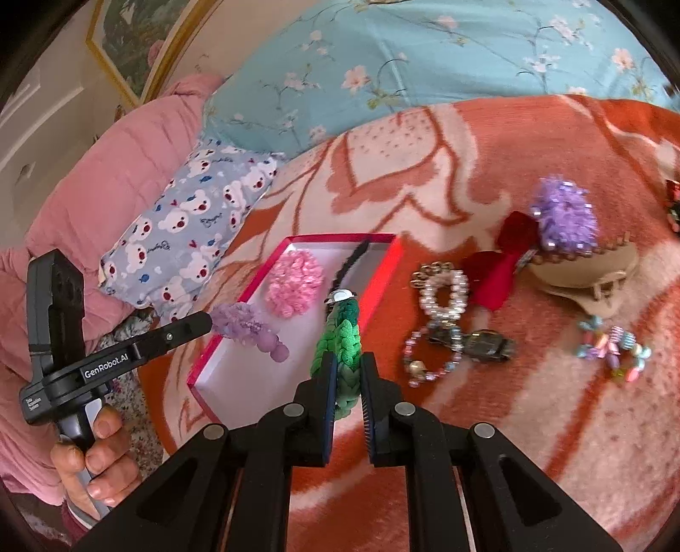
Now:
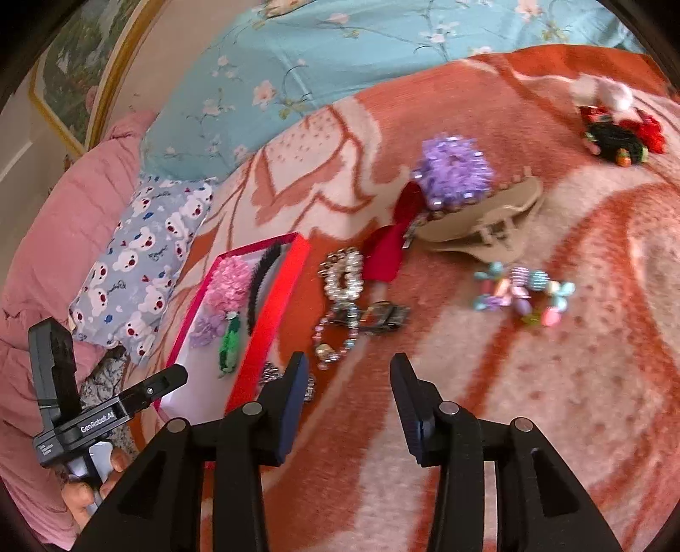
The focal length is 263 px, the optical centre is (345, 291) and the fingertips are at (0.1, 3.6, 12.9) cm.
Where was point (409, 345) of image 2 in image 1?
[516, 379]
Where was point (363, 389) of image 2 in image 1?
[467, 415]
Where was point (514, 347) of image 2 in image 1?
[603, 395]
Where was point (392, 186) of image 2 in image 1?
[490, 208]
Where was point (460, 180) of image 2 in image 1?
[574, 228]
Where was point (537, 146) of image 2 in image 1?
[631, 209]
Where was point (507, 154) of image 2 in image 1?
[605, 209]
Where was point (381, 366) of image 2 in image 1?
[487, 395]
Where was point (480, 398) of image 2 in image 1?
[576, 436]
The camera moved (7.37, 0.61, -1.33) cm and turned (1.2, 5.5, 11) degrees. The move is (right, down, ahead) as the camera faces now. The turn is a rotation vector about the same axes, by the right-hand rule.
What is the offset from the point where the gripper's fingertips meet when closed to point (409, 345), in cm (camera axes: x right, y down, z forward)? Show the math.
In image 1: (516, 379)
Lens distortion: too large to triangulate
Estimated depth ≈ 17.4 cm
Right of the camera ≈ 4.4 cm
Down from the camera ≈ 3.7 cm
Offset = (right, down, depth) − fingertips = (4.4, 3.7, 17.4) − (0.1, 3.6, 12.9) = (4.3, 0.1, 4.5) cm
Would the fingertips close on that exact spot? no
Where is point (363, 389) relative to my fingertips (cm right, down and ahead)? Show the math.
In image 1: (467, 415)
Lens distortion: too large to triangulate
Estimated depth ≈ 17.5 cm
Right of the camera ≈ 1.3 cm
Down from the camera ≈ 6.9 cm
Offset = (right, down, depth) − fingertips = (1.3, 6.9, 17.5) − (0.1, 3.6, 12.9) = (1.2, 3.3, 4.6) cm
Would the fingertips close on that exact spot? no
